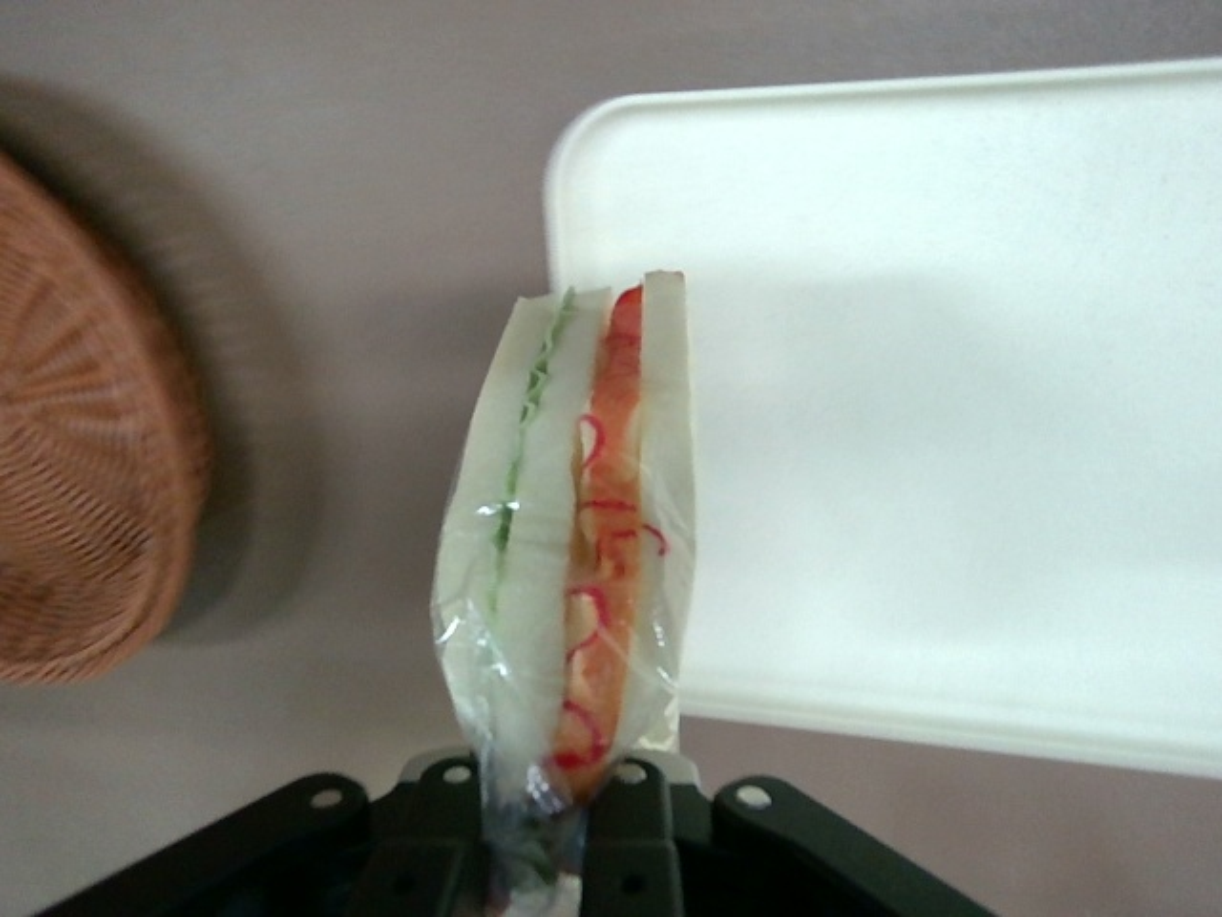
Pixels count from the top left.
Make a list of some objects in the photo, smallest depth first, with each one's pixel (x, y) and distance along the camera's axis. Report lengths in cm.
1. white plastic tray: [957, 342], 26.8 cm
2. brown wicker basket: [105, 440], 35.5 cm

